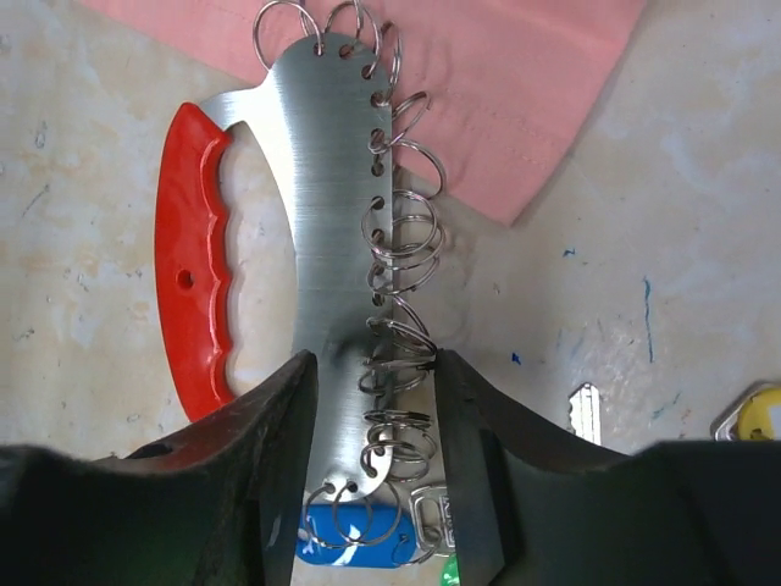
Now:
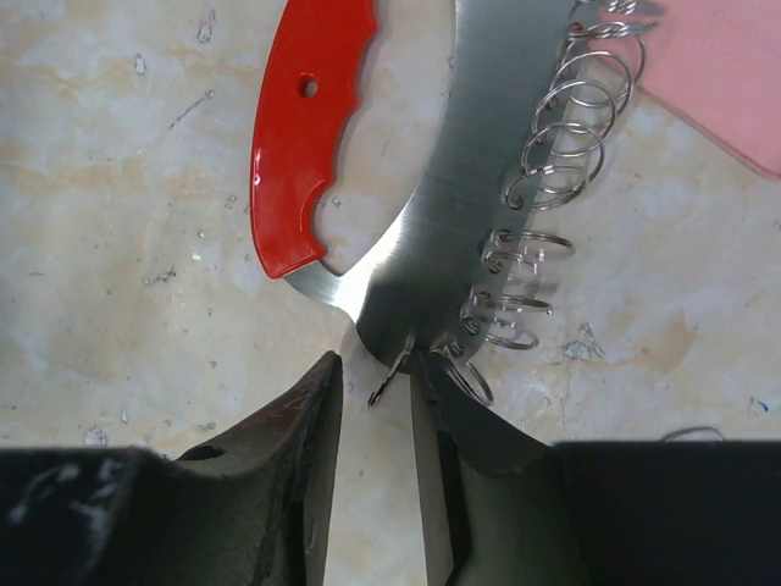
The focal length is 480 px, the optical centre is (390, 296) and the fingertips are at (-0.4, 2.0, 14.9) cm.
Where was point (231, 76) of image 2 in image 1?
[60, 172]
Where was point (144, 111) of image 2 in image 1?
[6, 204]
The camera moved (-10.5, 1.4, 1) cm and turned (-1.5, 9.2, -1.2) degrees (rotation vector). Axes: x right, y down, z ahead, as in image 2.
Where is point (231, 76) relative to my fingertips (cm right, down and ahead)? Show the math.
Same point in image 1: (60, 172)
Lens distortion: small
Without the rotation = (60, 172) rotated by (1.5, -9.2, 1.2) degrees = (-69, 131)
Shift in x = -69 - 231 = -300 px
Pixels from centre = -69 - 390 = -459 px
Depth = (focal length * move right - pixels from centre * move ahead) / shift = (480 * (-10.5) - (-459) * 1) / (-300) = (-5040 - (-459)) / (-300) = -4581 / (-300) = 15.3 cm
Right of the camera = (x - centre x) * depth / focal length = (231 - 390) * 15.3 / 480 = -5.1 cm
Down from the camera = (y - centre y) * depth / focal length = (76 - 296) * 15.3 / 480 = -7.0 cm
Offset = (right, down, depth) - fingertips = (-5.1, -7.0, 15.3) - (-0.4, 2.0, 14.9) = (-4.7, -9.0, 0.4) cm
Is that point where the fingertips would close? no
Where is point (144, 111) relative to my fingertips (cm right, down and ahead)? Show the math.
Same point in image 1: (6, 204)
Lens distortion: small
Without the rotation = (6, 204) rotated by (1.5, -9.2, 1.2) degrees = (-141, 164)
Shift in x = -141 - 144 = -285 px
Pixels from centre = -141 - 390 = -531 px
Depth = (focal length * move right - pixels from centre * move ahead) / shift = (480 * (-10.5) - (-531) * 1) / (-285) = (-5040 - (-531)) / (-285) = -4509 / (-285) = 15.8 cm
Right of the camera: about -8.2 cm
Down from the camera: about -6.2 cm
Offset = (right, down, depth) - fingertips = (-8.2, -6.2, 15.8) - (-0.4, 2.0, 14.9) = (-7.8, -8.2, 0.9) cm
Is that point where the fingertips would close? no
